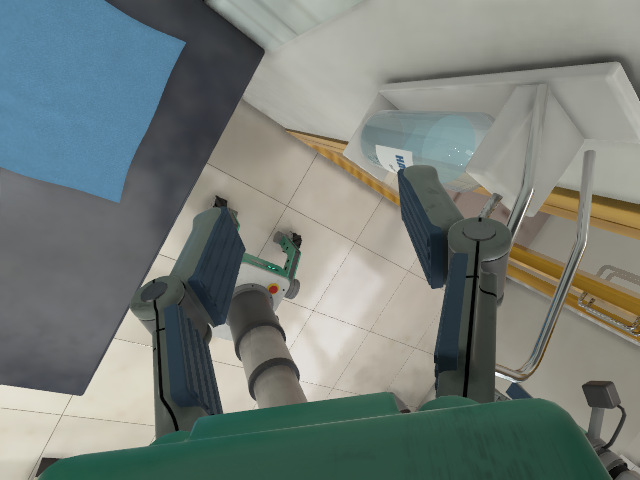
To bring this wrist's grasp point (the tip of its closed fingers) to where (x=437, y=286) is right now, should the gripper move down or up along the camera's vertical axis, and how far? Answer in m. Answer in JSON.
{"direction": "down", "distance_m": 0.020}

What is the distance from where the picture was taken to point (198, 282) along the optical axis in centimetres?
10.0

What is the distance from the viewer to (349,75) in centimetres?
46.9

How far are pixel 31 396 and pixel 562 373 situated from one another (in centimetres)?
272.4

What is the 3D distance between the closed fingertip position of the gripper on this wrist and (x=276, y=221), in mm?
1504

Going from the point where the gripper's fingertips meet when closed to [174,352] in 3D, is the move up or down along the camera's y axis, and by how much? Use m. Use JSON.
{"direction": "down", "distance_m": 0.032}

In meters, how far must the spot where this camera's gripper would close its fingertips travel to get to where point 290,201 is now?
1.495

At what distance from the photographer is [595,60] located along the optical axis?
211 millimetres

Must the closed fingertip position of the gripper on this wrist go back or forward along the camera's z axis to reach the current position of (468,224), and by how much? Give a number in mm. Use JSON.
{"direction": "back", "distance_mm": 39}

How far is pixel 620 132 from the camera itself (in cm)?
23.6

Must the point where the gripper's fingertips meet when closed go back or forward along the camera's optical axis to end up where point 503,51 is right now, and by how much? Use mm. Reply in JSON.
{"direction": "forward", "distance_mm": 124}

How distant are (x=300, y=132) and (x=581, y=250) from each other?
46.03 inches

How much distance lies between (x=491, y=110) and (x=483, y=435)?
0.333 metres

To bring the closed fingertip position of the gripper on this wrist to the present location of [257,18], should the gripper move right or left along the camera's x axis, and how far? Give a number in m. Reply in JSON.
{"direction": "left", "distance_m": 0.082}

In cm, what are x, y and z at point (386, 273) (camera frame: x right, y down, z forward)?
(39.5, 19.9, 199.1)

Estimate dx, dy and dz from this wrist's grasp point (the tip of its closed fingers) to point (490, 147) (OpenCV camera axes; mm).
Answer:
(126, -62, 118)

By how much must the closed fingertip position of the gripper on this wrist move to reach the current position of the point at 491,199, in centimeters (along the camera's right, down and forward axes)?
(13.7, -2.7, 13.9)

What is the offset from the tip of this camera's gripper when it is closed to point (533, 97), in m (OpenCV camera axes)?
(0.150, -0.093, 0.106)

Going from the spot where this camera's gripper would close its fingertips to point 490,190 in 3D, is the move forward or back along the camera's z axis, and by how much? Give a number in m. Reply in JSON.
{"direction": "forward", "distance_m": 0.140}

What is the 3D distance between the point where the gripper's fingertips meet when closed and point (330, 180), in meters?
1.545
